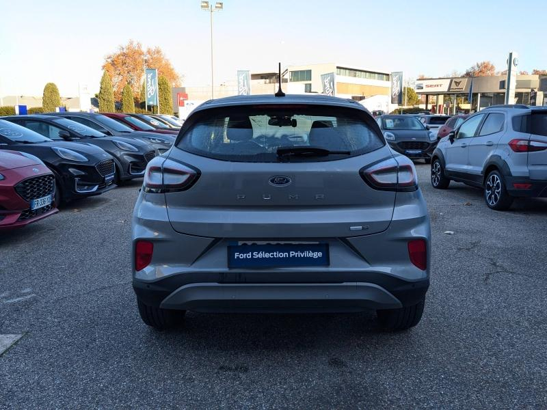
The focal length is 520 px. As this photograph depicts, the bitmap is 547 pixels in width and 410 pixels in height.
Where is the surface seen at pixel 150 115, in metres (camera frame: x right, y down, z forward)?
(-4.83, -3.51, 20.31)

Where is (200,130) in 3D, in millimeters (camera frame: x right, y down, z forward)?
(-459, -468, 3256)

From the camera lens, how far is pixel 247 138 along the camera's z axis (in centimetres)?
318

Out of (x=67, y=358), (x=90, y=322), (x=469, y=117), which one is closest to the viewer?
(x=67, y=358)

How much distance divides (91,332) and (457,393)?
2.45 m

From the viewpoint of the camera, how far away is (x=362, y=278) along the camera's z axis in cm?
296

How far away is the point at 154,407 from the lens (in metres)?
2.69

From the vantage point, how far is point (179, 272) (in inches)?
118

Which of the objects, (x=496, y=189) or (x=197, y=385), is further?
(x=496, y=189)

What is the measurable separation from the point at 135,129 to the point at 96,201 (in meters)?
6.78

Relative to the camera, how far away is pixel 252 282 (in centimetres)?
297

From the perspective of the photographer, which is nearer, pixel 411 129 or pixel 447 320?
pixel 447 320

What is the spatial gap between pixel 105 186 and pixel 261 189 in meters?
6.85

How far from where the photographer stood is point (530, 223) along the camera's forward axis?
762 centimetres

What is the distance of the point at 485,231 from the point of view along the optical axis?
7.02 meters

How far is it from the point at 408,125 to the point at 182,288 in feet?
52.4

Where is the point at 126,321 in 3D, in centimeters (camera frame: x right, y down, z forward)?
(-111, 88, 388)

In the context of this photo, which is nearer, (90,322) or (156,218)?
(156,218)

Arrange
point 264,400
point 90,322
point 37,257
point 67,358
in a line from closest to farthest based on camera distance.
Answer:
point 264,400
point 67,358
point 90,322
point 37,257

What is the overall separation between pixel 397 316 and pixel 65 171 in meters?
6.62

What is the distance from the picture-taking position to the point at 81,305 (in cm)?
421

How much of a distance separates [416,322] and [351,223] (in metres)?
1.07

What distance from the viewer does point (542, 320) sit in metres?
3.86
